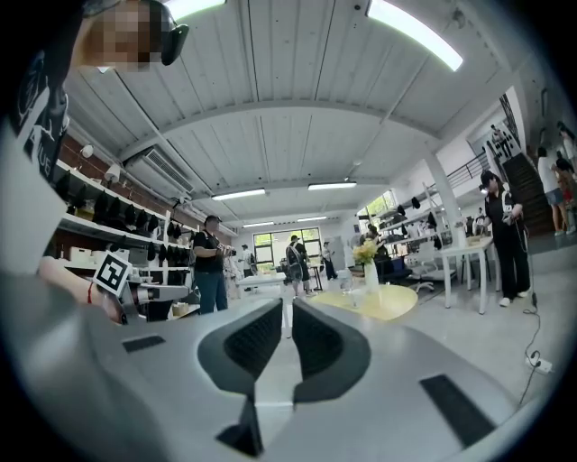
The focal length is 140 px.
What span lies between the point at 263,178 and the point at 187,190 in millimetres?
1731

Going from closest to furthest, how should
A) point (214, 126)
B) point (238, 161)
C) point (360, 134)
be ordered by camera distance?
point (214, 126), point (360, 134), point (238, 161)

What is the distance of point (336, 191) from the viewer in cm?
407.6

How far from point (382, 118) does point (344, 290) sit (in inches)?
91.93

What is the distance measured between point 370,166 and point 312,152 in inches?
64.71

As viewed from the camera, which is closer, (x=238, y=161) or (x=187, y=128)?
(x=187, y=128)

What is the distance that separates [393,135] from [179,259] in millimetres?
4810

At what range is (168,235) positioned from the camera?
6.579ft

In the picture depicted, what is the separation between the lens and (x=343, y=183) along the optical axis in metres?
2.945

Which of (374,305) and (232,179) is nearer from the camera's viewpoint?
(374,305)

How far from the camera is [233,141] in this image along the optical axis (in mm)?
1890

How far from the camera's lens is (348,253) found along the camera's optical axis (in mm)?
6067

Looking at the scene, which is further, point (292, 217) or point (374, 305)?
point (292, 217)

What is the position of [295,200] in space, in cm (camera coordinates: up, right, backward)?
(104.1, 12.6, -440.5)

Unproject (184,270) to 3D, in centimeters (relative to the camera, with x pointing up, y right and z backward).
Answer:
(-77.2, -217.6, -228.7)

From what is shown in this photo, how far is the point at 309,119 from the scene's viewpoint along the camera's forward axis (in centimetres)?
167.9

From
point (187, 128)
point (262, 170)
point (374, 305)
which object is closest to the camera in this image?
point (374, 305)

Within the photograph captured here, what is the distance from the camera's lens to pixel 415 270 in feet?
6.195

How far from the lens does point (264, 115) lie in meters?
1.388

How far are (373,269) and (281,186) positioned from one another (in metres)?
2.939

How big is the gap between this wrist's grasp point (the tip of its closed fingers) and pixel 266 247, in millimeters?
5090

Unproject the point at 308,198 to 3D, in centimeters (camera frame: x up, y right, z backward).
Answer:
(110.5, 57.5, -440.0)

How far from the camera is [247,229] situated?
16.755 ft

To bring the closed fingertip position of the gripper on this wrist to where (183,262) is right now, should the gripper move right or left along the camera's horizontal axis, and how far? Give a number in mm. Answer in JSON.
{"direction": "left", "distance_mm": 2265}

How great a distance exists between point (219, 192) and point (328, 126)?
9.457ft

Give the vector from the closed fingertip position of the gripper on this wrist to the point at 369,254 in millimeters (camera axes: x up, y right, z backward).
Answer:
(-74, 445, -592)

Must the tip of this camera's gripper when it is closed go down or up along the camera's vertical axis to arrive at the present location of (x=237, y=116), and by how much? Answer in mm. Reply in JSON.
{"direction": "up", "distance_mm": 1509}
